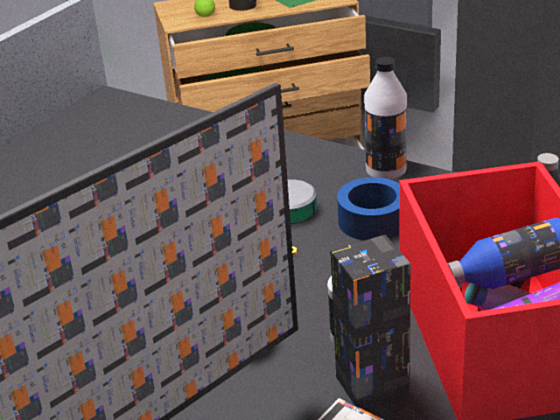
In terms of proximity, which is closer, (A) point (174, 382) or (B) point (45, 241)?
(B) point (45, 241)

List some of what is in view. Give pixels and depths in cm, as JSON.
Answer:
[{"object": "bottle", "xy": [386, 123], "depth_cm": 161.3}]

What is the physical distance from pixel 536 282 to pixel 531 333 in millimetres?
299

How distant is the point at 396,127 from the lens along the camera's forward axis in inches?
63.81

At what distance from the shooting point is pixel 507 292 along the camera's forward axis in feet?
4.070

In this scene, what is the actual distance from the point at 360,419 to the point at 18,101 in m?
0.991

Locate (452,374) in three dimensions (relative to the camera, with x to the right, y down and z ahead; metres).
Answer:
(0.208, 0.197, 1.190)

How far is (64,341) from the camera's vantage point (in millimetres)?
947

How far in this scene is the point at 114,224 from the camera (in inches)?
36.90

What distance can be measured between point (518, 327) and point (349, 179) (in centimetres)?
61.2

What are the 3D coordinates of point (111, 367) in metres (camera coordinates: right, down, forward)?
(-0.169, 0.158, 1.004)

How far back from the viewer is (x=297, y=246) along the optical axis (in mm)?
1526

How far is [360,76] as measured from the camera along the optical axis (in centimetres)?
289.7

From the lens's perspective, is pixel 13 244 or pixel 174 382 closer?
pixel 13 244

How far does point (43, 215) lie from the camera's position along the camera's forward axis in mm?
875

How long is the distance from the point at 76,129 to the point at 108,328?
974mm

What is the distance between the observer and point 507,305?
1.193 meters

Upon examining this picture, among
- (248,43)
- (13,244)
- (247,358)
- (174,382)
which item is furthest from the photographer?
(248,43)
